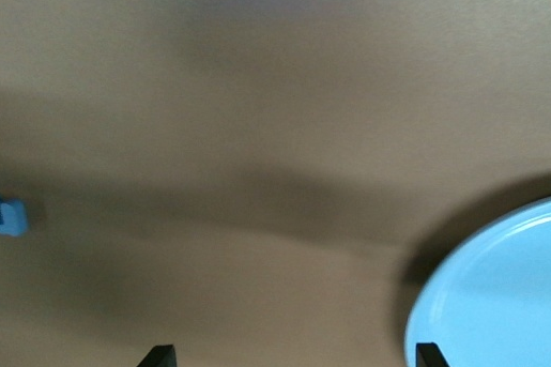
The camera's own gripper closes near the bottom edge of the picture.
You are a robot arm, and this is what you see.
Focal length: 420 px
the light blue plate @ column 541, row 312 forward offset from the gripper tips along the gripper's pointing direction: 7.7 centimetres
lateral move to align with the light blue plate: 14.1 centimetres to the right
